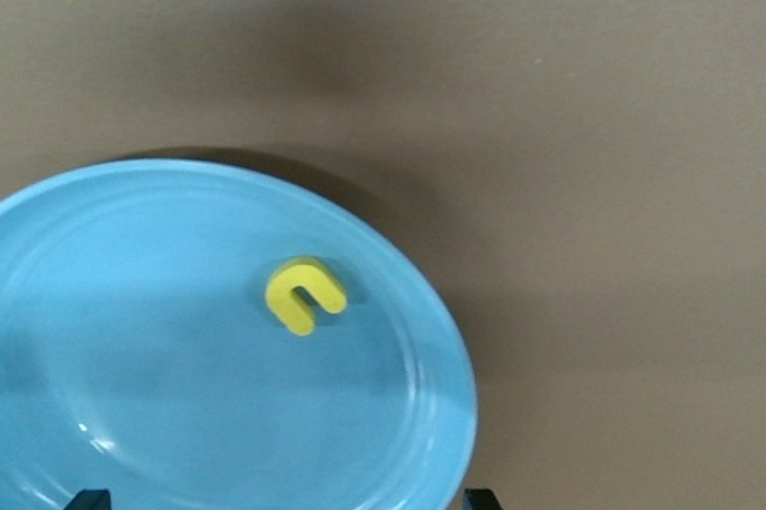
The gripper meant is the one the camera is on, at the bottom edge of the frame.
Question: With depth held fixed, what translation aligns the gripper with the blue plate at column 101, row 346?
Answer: 74 mm to the left, then 31 mm up

